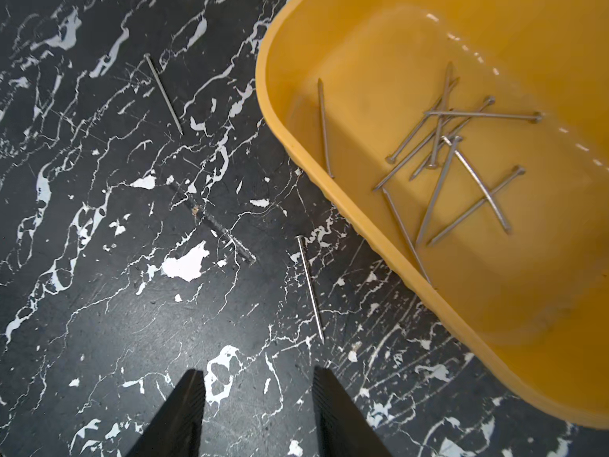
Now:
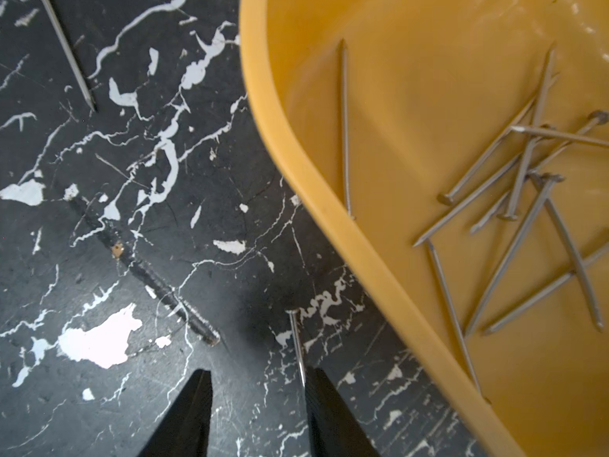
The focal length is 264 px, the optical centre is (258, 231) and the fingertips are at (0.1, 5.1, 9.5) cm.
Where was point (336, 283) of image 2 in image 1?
[327, 220]
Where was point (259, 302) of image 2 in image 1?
[278, 235]
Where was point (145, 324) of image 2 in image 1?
[211, 253]
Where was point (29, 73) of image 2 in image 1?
[149, 119]
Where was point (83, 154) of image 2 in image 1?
[176, 158]
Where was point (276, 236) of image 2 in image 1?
[287, 194]
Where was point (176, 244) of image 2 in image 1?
[228, 204]
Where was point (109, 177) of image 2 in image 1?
[190, 169]
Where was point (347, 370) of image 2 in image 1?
[339, 276]
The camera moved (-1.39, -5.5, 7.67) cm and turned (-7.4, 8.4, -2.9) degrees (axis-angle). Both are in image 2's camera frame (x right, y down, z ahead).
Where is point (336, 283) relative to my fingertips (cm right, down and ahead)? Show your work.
Match in image 1: (327, 220)
Lens distortion: small
Without the rotation = (327, 220) rotated by (7.4, -8.4, 2.9) degrees = (289, 189)
Disparity in y = 189 - 283 = -94 px
Pixels from centre = 189 - 231 = -42 px
Depth = (focal length × move down - pixels from centre × move ahead) / disparity = (264 × (-5.5) - (-42) × 7.67) / (-94) = (-1452 - (-322.14)) / (-94) = -1129.86 / (-94) = 12.0 cm
Right of the camera ≈ 3.6 cm
Down from the camera ≈ 2.2 cm
From the fingertips = (right, down, depth) - fingertips = (3.6, 2.2, 12.0) - (0.1, 5.1, 9.5) = (3.5, -2.9, 2.5) cm
Between the fingers? no
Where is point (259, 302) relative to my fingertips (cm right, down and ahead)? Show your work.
Match in image 1: (278, 235)
Lens distortion: small
Without the rotation = (278, 235) rotated by (7.4, -8.4, 2.9) degrees = (240, 201)
Disparity in y = 201 - 302 = -101 px
Pixels from centre = 201 - 231 = -30 px
Depth = (focal length × move down - pixels from centre × move ahead) / disparity = (264 × (-5.5) - (-30) × 7.67) / (-101) = (-1452 - (-230.1)) / (-101) = -1221.9 / (-101) = 12.1 cm
Right of the camera ≈ 0.0 cm
Down from the camera ≈ 3.0 cm
From the fingertips = (right, down, depth) - fingertips = (0.0, 3.0, 12.1) - (0.1, 5.1, 9.5) = (-0.1, -2.1, 2.6) cm
Between the fingers? no
